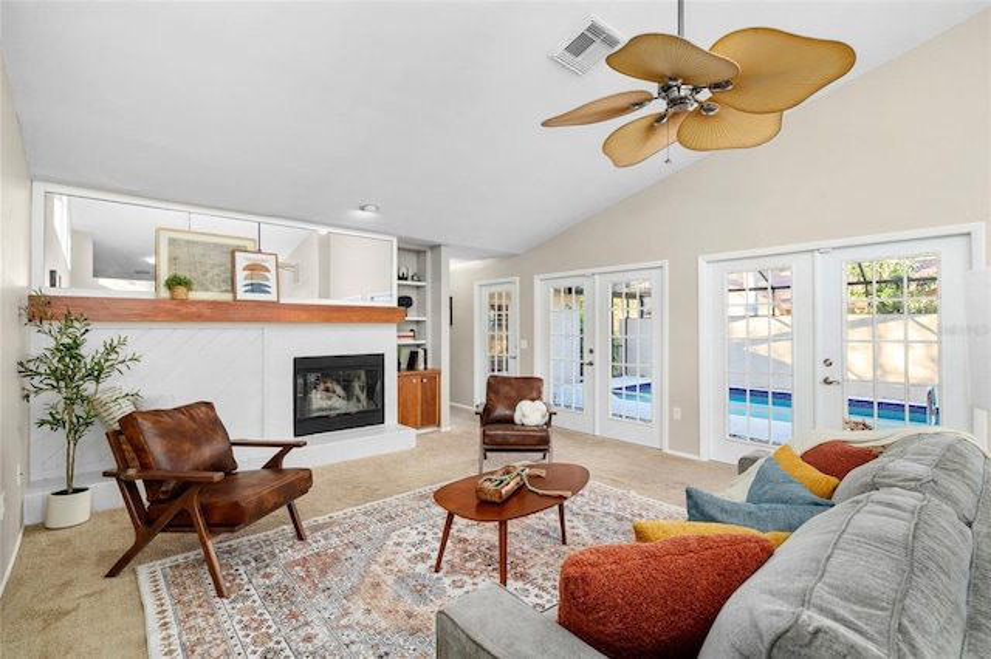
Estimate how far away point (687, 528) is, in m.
1.171
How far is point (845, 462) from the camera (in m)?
1.968
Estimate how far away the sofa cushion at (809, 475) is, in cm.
179.6
